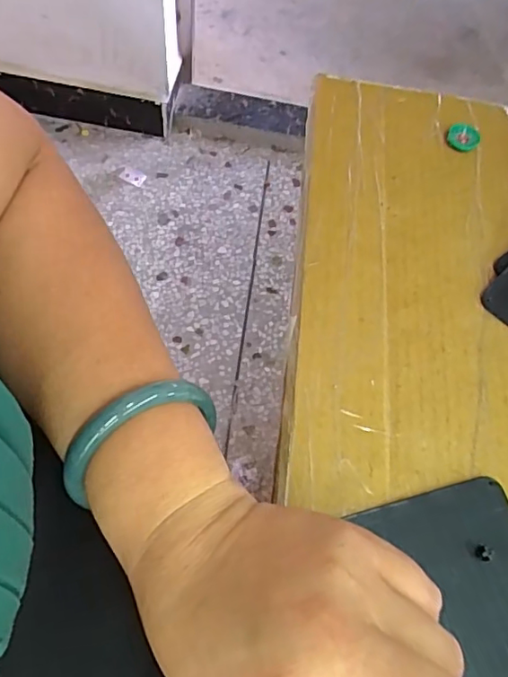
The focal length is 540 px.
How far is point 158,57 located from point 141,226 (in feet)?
1.140

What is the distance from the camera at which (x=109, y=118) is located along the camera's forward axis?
1.284 meters

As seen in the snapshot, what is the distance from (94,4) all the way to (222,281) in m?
0.576

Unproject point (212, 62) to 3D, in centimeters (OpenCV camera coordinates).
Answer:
(-11.2, -74.0, 145.7)

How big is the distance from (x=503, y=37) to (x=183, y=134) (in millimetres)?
978

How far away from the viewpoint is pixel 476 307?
0.981 feet

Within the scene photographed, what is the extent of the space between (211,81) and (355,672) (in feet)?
5.045

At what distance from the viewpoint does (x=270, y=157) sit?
51.61 inches

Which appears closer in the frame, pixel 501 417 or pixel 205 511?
pixel 205 511

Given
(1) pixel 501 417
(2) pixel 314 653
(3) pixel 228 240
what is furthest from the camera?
(3) pixel 228 240

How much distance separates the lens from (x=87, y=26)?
107.6 centimetres

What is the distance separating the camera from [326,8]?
1617mm

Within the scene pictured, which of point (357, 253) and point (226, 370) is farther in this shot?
point (226, 370)

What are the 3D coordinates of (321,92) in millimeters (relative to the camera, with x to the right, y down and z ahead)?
(45, -164, 361)

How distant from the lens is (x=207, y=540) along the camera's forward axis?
0.198 metres

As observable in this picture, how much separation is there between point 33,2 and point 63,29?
6.6cm

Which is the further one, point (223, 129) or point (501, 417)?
point (223, 129)

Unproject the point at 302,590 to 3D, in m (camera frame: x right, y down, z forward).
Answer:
(0.015, 0.079, 0.171)

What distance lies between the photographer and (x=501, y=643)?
22.5cm

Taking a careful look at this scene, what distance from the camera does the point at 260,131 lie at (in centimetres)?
130.2

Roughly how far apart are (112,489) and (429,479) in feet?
0.474

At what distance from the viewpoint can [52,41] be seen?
112.8 cm

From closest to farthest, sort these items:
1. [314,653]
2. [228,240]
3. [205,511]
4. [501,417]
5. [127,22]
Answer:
[314,653] → [205,511] → [501,417] → [127,22] → [228,240]
